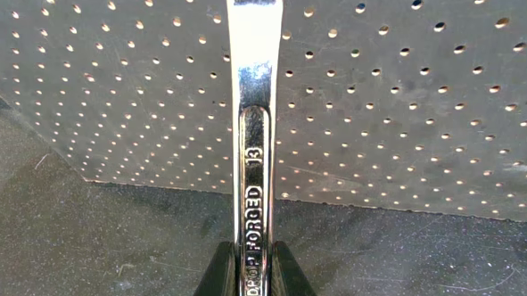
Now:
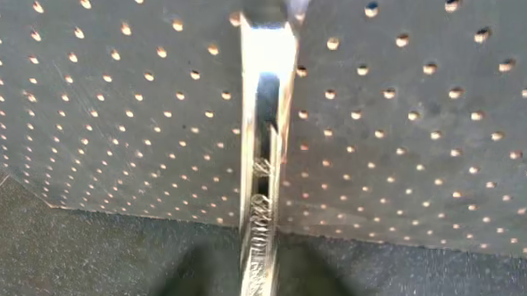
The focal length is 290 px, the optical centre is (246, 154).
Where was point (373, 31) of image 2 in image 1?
[361, 24]
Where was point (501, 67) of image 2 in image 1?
[456, 51]
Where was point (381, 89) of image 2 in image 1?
[369, 69]
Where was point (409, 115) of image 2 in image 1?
[392, 90]
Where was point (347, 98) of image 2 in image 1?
[344, 77]
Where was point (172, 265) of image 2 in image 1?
[195, 227]
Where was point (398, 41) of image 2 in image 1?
[380, 31]
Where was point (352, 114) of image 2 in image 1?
[348, 90]
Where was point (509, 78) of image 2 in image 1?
[462, 60]
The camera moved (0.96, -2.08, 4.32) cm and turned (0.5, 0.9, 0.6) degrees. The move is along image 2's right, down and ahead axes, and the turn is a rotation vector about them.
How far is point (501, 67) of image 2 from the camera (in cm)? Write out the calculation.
In image 1: (456, 51)
Lens distortion: small
With the camera's turn undone = (456, 51) rotated by (-0.5, -0.9, -0.6) degrees = (447, 53)
Disparity in x = 447 - 501 = -54 px
Pixels from centre = 447 - 246 = 201 px
Depth = (focal length × move right - pixels from centre × move ahead) / disparity = (290 × 0.96 - 201 × 4.32) / (-54) = (278.4 - 868.32) / (-54) = -589.92 / (-54) = 10.9 cm
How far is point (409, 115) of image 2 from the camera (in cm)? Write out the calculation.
In image 1: (392, 90)
Lens distortion: small
With the camera's turn undone = (392, 90) rotated by (-0.5, -0.9, -0.6) degrees = (385, 92)
Disparity in x = 385 - 409 = -24 px
Pixels from centre = 385 - 246 = 139 px
Depth = (focal length × move right - pixels from centre × move ahead) / disparity = (290 × 0.96 - 139 × 4.32) / (-24) = (278.4 - 600.48) / (-24) = -322.08 / (-24) = 13.4 cm
